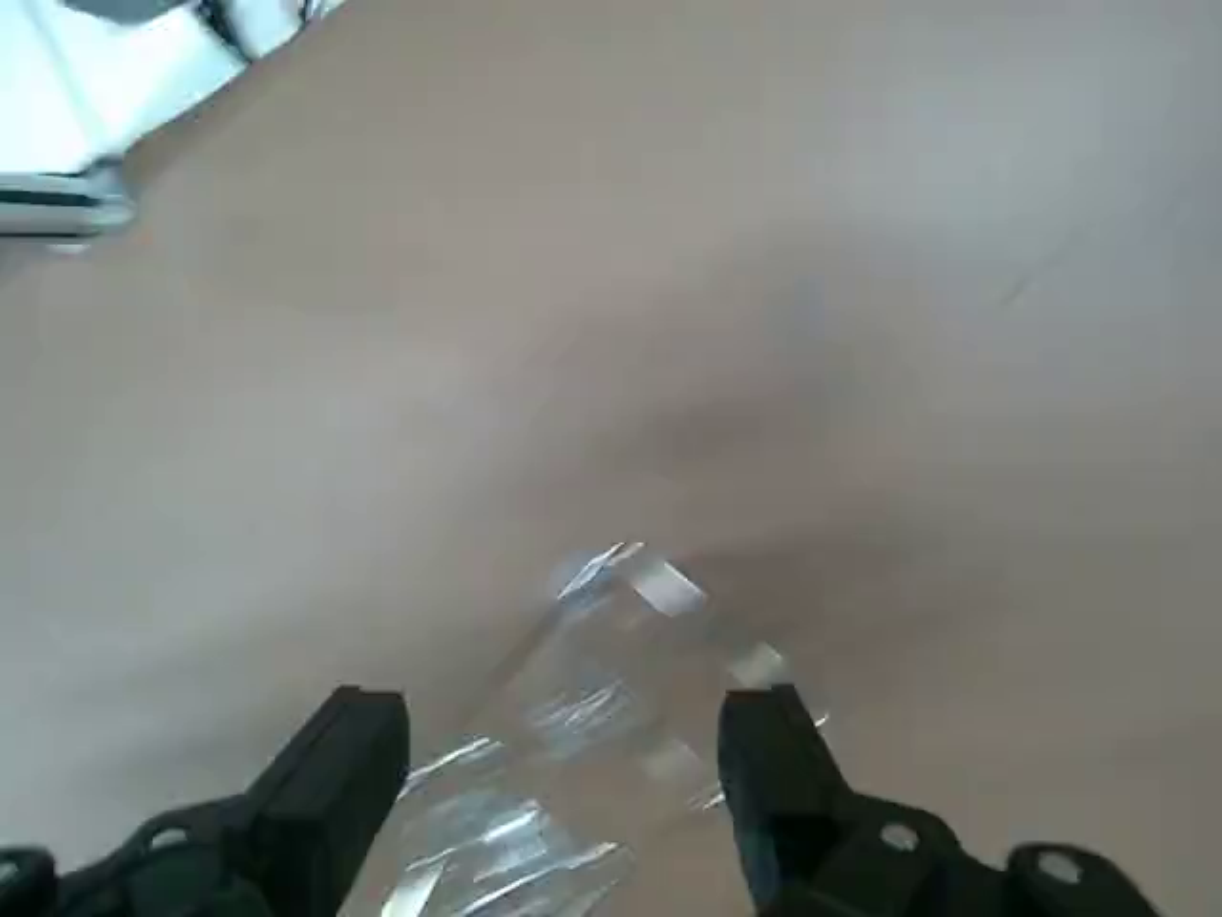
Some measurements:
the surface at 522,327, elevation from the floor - 0.0 in.
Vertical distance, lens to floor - 18.7 in.
